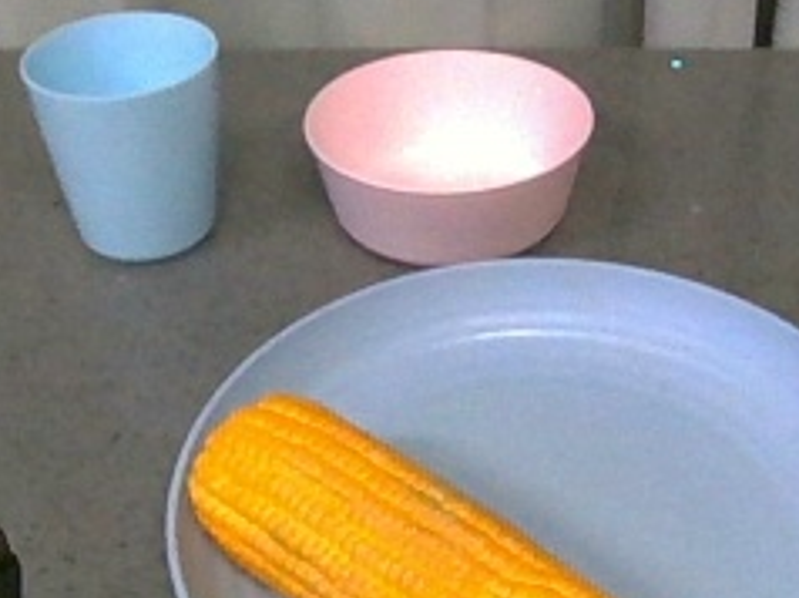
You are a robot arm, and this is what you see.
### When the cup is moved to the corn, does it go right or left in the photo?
Right

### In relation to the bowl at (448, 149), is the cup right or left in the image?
Left

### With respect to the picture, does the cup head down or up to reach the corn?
Down

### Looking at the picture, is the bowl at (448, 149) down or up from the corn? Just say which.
Up

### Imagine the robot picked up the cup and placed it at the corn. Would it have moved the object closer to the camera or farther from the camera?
Closer

